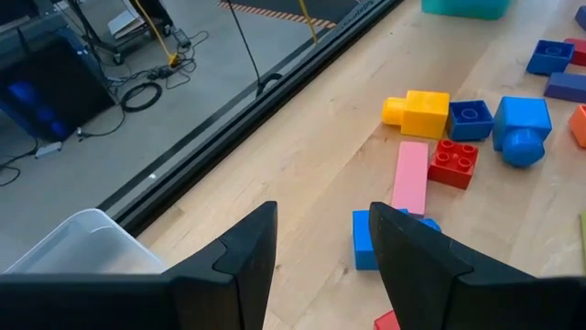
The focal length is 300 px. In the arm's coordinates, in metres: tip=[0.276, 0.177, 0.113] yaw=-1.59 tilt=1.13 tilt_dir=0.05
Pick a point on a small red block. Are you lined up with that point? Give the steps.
Small red block: pixel (454, 157)
Where the gripper would land if lowered vertically: (337, 322)
Offset right in the image ~ 0.109 m
Offset up in the image ~ 0.115 m
Image right, in the arm's axes = (cos(yaw), sin(yaw)) = (cos(-1.59), sin(-1.59)) = (-0.019, -1.000)
Image up, in the arm's axes = (-sin(yaw), cos(yaw)) = (1.000, -0.019)
Move = offset right * image right + offset up * image up = 0.109 * (-0.019, -1.000) + 0.115 * (1.000, -0.019) = (0.113, -0.111) m
Target = tip + move = (0.276, 0.177) + (0.113, -0.111) = (0.389, 0.066) m
Length of the move = sqrt(0.113**2 + (-0.111)**2) = 0.158 m
Lined up (within 0.02 m)? 0.158 >= 0.02, so no
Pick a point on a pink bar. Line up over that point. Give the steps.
Pink bar: pixel (409, 188)
Where the gripper would land if lowered vertically: (337, 322)
Offset right in the image ~ 0.066 m
Offset up in the image ~ 0.089 m
Image right, in the arm's axes = (cos(yaw), sin(yaw)) = (cos(-1.59), sin(-1.59)) = (-0.019, -1.000)
Image up, in the arm's axes = (-sin(yaw), cos(yaw)) = (1.000, -0.019)
Move = offset right * image right + offset up * image up = 0.066 * (-0.019, -1.000) + 0.089 * (1.000, -0.019) = (0.088, -0.068) m
Target = tip + move = (0.276, 0.177) + (0.088, -0.068) = (0.364, 0.109) m
Length of the move = sqrt(0.088**2 + (-0.068)**2) = 0.111 m
Already lined up (within 0.02 m)? 0.111 >= 0.02, so no
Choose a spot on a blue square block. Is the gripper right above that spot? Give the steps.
Blue square block: pixel (471, 123)
Where the gripper would land if lowered vertically: (337, 322)
Offset right in the image ~ 0.132 m
Offset up in the image ~ 0.146 m
Image right, in the arm's axes = (cos(yaw), sin(yaw)) = (cos(-1.59), sin(-1.59)) = (-0.019, -1.000)
Image up, in the arm's axes = (-sin(yaw), cos(yaw)) = (1.000, -0.019)
Move = offset right * image right + offset up * image up = 0.132 * (-0.019, -1.000) + 0.146 * (1.000, -0.019) = (0.143, -0.135) m
Target = tip + move = (0.276, 0.177) + (0.143, -0.135) = (0.419, 0.042) m
Length of the move = sqrt(0.143**2 + (-0.135)**2) = 0.197 m
Lined up (within 0.02 m)? 0.197 >= 0.02, so no
